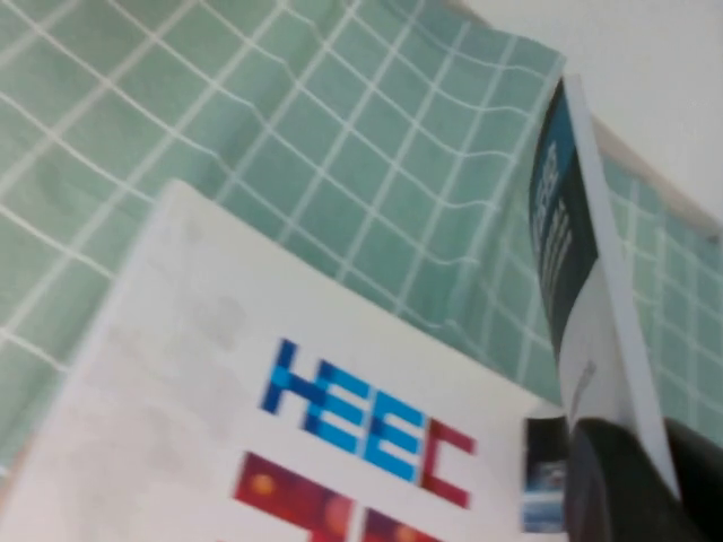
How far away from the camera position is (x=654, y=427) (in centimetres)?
9.9

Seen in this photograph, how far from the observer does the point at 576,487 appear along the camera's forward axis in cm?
11.1

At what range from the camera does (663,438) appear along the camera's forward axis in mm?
98

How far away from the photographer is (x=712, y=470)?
9.5 cm

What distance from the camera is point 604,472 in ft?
0.31

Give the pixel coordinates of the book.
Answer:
(576, 260)

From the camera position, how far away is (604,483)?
92 millimetres

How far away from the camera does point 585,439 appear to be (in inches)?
4.20

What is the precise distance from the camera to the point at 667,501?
86 millimetres
